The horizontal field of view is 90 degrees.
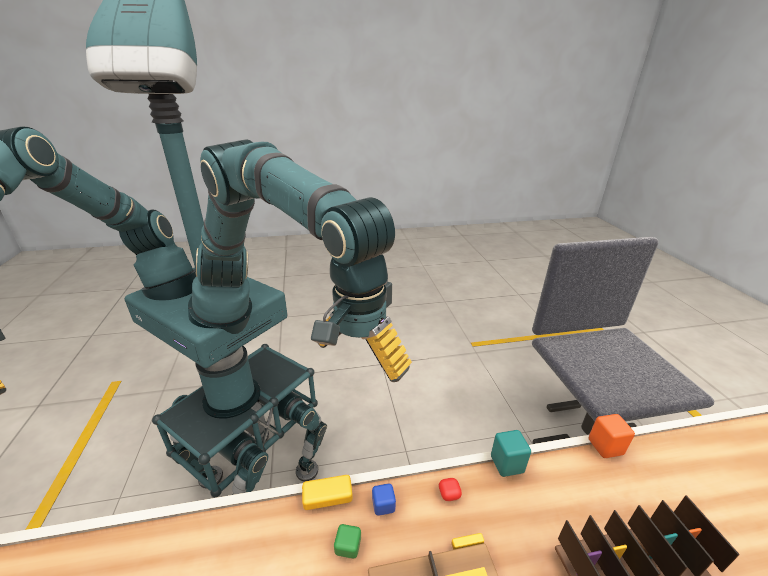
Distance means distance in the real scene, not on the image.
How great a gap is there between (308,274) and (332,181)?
3.555 ft

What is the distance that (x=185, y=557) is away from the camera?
689 mm

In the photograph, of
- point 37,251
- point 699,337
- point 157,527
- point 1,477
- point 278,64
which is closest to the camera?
point 157,527

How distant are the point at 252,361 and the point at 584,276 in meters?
1.420

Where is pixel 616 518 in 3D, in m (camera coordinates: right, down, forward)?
(0.403, 0.400, 0.662)

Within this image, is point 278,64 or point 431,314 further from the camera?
point 278,64

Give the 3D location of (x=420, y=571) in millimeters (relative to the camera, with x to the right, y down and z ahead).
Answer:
(63, 490, 660)

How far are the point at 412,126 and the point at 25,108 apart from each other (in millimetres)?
3168

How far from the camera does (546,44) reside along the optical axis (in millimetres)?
3503

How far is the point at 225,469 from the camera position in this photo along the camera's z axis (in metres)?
1.674

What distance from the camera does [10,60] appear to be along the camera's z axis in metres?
2.857

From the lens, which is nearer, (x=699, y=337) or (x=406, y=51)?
(x=699, y=337)

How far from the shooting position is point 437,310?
9.109ft

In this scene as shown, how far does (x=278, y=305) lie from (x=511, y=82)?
350.7 centimetres

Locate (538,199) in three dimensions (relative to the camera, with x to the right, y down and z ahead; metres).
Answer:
(1.736, -0.994, 4.291)

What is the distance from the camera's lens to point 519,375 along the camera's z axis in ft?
7.235

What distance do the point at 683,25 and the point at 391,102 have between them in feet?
8.607

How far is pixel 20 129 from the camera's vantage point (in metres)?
0.762

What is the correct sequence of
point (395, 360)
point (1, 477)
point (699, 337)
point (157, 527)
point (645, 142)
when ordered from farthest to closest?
point (645, 142) > point (699, 337) > point (1, 477) > point (157, 527) > point (395, 360)

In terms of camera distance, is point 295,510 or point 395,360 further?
point 295,510

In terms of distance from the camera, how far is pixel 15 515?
149.5 centimetres

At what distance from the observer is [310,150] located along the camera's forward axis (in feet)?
11.727

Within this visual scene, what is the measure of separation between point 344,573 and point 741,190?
391.5cm
